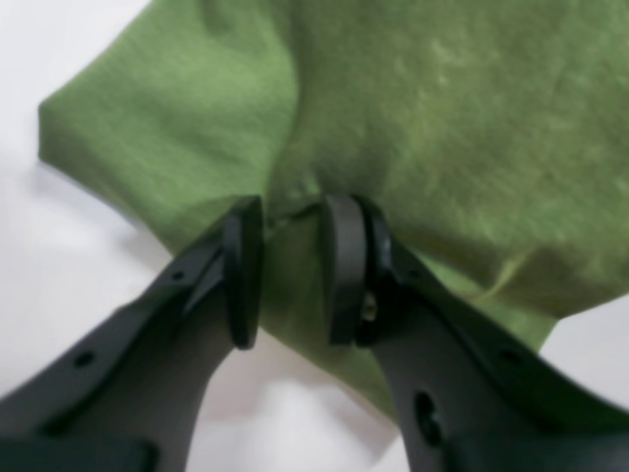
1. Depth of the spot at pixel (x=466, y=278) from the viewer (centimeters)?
I'd say 13.2 centimeters.
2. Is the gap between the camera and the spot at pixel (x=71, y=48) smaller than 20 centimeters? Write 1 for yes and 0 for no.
1
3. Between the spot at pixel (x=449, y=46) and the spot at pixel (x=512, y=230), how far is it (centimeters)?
6.3 centimeters or so.
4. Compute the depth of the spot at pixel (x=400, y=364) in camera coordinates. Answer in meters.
About 0.084 meters.
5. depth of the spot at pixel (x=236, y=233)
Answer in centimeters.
8.8 centimeters or so.
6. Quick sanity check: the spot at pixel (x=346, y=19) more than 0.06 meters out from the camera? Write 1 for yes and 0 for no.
1
